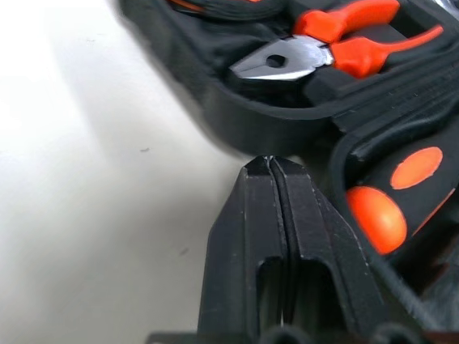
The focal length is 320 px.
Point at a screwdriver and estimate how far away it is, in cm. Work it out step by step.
Pixel: (405, 190)
Edge pixels: (411, 143), (453, 190)
Size in pixels = √((453 - 411)² + (190 - 143)²) = 63 px
True size ≈ 2.1 cm
Distance = focal length × true size / size in pixels = 320 × 2.1 / 63 = 10.7 cm
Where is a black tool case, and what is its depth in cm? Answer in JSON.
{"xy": [227, 110], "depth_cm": 10.1}
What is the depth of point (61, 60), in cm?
12.7
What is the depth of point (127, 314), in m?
0.080
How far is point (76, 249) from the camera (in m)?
0.087
